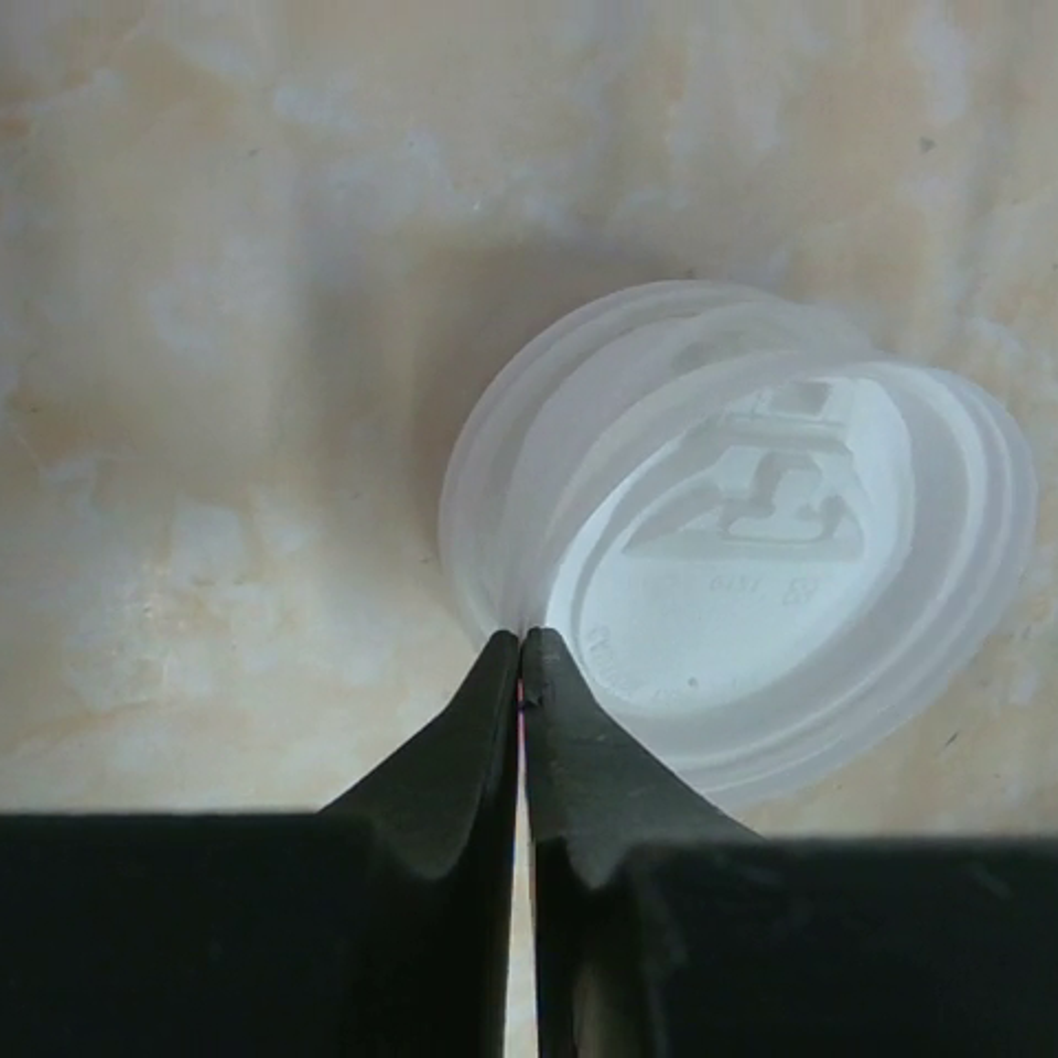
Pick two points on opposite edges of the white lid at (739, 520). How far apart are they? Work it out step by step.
Physical size ~ 10.1 cm
Edge pixels: (513, 362), (956, 671)
Apparent size = sqrt((956 - 513)**2 + (671 - 362)**2) = 540 px
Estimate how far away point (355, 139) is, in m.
0.16
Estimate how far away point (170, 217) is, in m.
0.15
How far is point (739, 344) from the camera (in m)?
0.14
